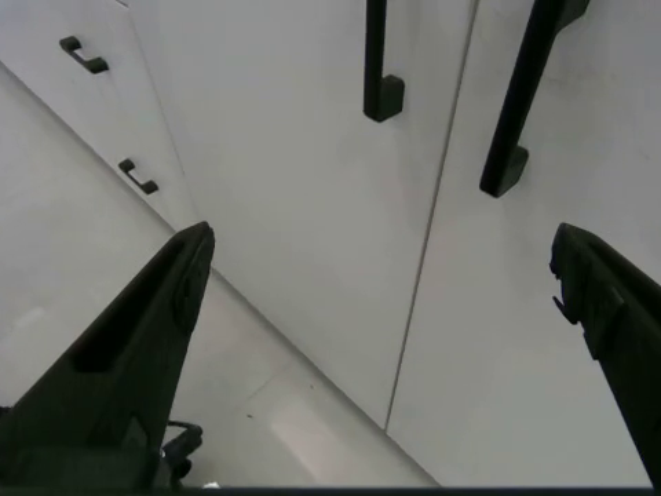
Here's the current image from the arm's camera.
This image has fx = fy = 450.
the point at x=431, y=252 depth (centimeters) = 30.9
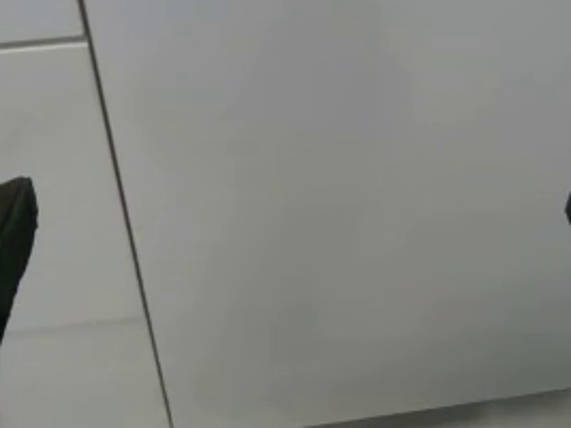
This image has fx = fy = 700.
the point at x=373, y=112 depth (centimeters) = 36.3
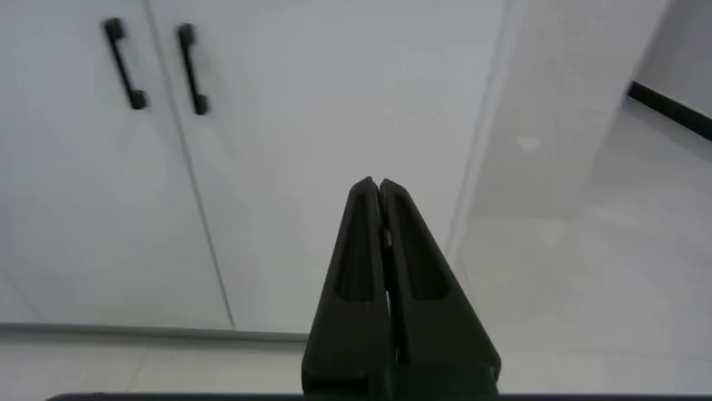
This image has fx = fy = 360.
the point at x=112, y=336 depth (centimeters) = 83.5
